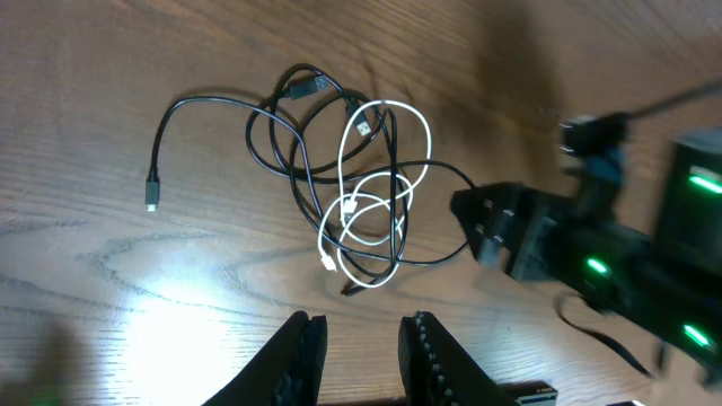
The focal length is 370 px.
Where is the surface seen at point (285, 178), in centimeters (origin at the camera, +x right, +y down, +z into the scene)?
(-8.0, -2.5, 37.5)

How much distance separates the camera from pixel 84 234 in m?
0.310

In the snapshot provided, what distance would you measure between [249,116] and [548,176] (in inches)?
16.82

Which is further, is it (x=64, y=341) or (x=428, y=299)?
(x=428, y=299)

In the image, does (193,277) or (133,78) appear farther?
(193,277)

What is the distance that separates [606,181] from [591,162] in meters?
0.019

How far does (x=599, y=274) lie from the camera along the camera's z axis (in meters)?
0.236

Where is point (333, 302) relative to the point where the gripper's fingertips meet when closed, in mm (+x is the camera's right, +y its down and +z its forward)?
(-34, 80, 326)

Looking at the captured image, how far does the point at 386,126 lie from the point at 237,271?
0.728 ft

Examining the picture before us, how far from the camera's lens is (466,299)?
19.98 inches

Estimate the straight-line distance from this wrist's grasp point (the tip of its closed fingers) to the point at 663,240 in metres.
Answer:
0.190

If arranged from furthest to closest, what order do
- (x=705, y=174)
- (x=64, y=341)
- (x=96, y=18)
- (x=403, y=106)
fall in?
1. (x=403, y=106)
2. (x=64, y=341)
3. (x=96, y=18)
4. (x=705, y=174)

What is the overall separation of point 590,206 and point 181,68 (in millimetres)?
350

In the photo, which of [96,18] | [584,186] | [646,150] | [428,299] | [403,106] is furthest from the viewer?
[646,150]

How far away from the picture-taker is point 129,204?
32.0 centimetres

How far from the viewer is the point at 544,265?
0.873ft

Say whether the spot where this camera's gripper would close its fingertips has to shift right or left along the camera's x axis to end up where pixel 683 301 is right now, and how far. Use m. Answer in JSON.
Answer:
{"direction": "right", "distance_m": 0.175}

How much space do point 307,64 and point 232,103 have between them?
8.3 cm

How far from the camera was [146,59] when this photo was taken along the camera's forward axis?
0.308 meters

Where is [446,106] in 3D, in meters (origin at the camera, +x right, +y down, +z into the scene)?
(0.099, -0.117, 0.442)

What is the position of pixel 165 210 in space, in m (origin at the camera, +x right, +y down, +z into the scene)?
(-0.181, 0.006, 0.333)

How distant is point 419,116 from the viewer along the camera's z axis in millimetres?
427

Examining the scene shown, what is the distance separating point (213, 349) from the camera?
0.372m

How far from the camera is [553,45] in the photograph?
0.499 m

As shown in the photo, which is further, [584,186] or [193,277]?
[193,277]

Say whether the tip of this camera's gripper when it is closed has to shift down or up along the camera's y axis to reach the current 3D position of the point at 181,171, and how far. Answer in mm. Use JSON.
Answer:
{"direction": "up", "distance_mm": 63}

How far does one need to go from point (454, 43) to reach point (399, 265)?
0.898 feet
